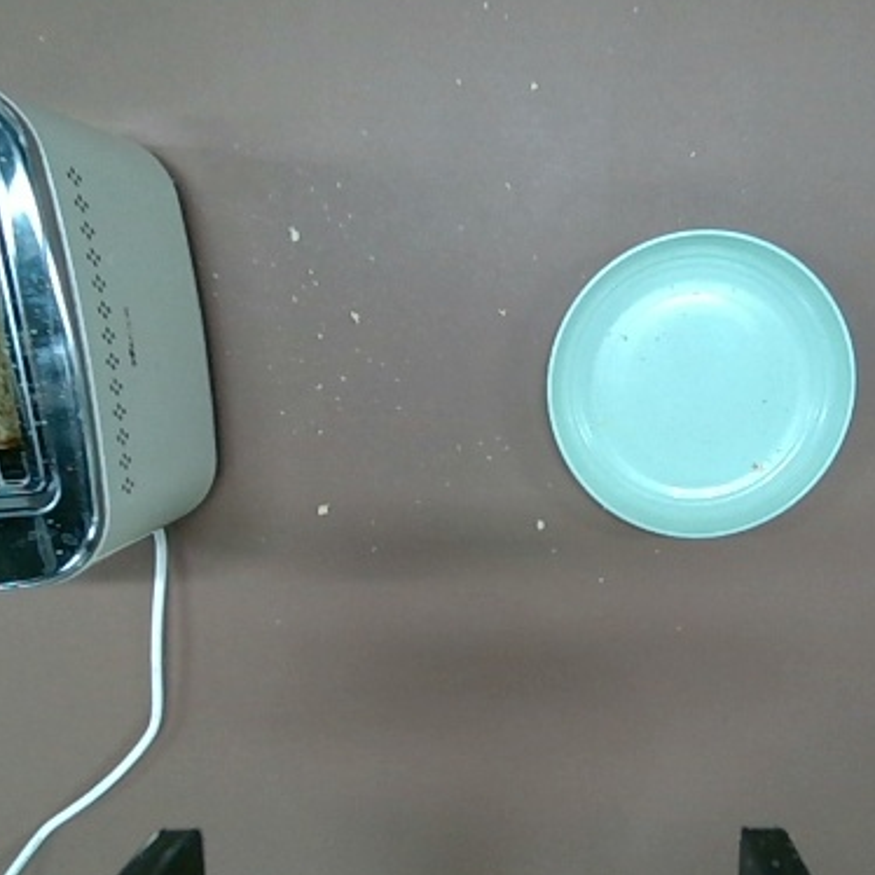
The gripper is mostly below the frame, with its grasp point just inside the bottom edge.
Operator check: the toaster at (69, 202) left or right of TCP?
[1] left [2] right
=> 1
How far must you still advance to be level with the toaster at (69, 202)?
[1] 669 mm [2] 292 mm [3] 442 mm
=> 2
To point my fingers straight at the toaster at (69, 202), up or down in my image?
[1] up [2] down
=> 1
